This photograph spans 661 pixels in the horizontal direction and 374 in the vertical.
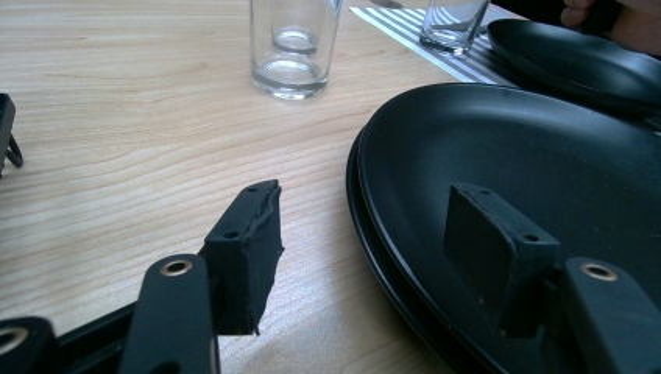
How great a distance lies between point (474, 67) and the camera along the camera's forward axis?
35.0cm

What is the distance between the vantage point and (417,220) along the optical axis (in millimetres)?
141

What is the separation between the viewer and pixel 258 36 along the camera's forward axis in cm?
21.9

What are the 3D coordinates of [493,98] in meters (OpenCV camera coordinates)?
(0.105, -0.058, 0.219)

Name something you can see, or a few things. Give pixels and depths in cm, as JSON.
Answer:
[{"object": "black plate", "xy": [530, 156], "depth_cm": 20.1}]

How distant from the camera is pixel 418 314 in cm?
10.1

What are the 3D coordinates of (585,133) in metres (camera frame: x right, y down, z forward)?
(0.162, -0.035, 0.215)

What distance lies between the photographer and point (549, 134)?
0.708 feet

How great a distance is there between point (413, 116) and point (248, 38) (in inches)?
7.81

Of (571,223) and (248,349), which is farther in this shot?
(571,223)

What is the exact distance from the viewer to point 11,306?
0.370 feet

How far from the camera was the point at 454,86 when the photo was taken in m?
0.211

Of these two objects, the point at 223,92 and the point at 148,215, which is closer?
the point at 148,215

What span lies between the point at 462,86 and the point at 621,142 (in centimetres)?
10.3

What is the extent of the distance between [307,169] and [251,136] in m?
0.042

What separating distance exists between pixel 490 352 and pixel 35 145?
0.215 metres

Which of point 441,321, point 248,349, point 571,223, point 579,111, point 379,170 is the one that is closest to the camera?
point 441,321

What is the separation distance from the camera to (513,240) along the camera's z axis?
69mm
